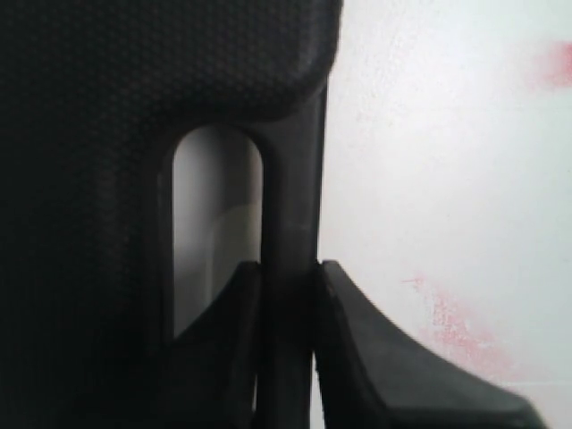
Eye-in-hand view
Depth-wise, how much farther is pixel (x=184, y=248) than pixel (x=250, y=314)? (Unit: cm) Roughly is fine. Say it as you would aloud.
Four centimetres.

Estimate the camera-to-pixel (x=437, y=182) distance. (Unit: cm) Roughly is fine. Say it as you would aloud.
Fourteen centimetres.

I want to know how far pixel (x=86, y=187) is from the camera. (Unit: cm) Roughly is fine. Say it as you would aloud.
Nine centimetres.

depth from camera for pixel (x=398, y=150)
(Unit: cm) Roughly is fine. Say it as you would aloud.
Fourteen centimetres.

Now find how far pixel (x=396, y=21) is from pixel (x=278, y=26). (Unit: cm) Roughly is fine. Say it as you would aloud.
Six centimetres.

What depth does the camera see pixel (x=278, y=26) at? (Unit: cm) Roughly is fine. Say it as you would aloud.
Eight centimetres.

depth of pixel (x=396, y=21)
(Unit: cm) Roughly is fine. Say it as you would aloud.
Thirteen centimetres.

